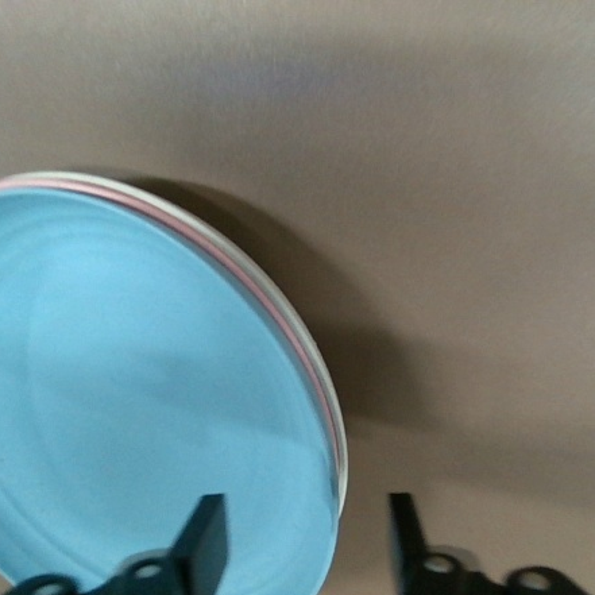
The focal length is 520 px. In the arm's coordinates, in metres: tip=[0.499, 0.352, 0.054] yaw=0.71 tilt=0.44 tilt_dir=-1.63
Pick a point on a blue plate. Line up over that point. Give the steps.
Blue plate: at (100, 381)
Going straight down, the gripper lands at: (329, 472)
Gap right in the picture ≈ -0.104 m
Gap up in the picture ≈ 0.012 m
Picture right, in the arm's axes = (cos(yaw), sin(yaw)) = (cos(0.71), sin(0.71)) = (0.758, 0.652)
Picture up, in the arm's axes = (-sin(yaw), cos(yaw)) = (-0.652, 0.758)
Move = gap right * picture right + gap up * picture up = -0.104 * (0.758, 0.652) + 0.012 * (-0.652, 0.758) = (-0.087, -0.059) m
New position = tip + move = (0.499, 0.352) + (-0.087, -0.059) = (0.412, 0.293) m
Length of the move = sqrt((-0.087)^2 + (-0.059)^2) = 0.105 m
Already lined up (within 0.02 m)? 0.105 >= 0.02, so no
